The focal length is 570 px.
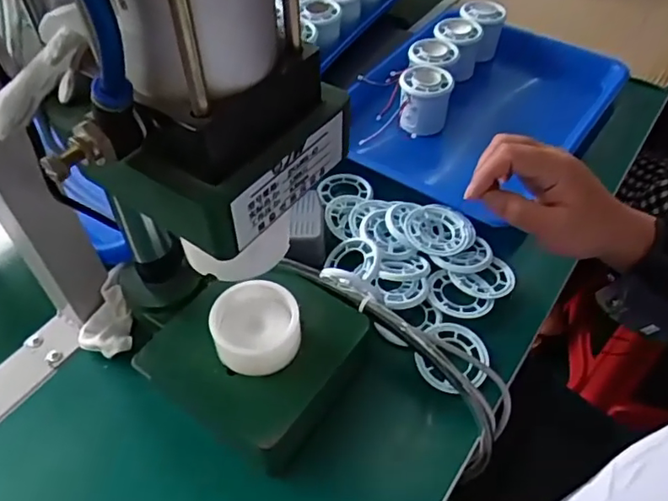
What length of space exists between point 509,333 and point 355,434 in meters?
0.150

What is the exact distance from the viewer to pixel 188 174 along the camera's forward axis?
23.5 centimetres

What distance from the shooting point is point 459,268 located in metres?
0.503

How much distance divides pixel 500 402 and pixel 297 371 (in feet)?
0.519

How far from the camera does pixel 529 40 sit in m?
0.763

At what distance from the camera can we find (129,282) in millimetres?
452

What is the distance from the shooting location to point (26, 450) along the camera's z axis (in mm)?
410

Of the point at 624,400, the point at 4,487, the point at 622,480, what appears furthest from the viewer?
the point at 624,400

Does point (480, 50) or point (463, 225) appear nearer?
point (463, 225)

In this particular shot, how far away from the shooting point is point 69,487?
410 millimetres

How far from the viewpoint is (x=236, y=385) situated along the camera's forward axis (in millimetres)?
396

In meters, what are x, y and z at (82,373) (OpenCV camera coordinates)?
(-0.198, 0.096, 0.448)

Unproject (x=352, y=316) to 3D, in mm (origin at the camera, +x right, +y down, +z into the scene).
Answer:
(15, 51, 436)

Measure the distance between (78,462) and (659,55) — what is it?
1.043 meters

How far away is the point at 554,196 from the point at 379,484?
25.9cm

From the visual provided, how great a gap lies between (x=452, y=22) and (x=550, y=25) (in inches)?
12.50

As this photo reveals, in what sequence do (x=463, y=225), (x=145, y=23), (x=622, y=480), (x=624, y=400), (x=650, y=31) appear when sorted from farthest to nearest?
(x=624, y=400)
(x=650, y=31)
(x=463, y=225)
(x=622, y=480)
(x=145, y=23)

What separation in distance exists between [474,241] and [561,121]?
33.7 cm

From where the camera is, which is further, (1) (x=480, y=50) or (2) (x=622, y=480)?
(1) (x=480, y=50)

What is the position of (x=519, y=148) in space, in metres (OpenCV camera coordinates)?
(0.131, -0.072, 0.402)

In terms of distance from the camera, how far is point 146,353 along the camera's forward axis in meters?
0.435

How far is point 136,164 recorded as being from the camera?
23.9 centimetres

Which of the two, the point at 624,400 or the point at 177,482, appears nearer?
the point at 177,482
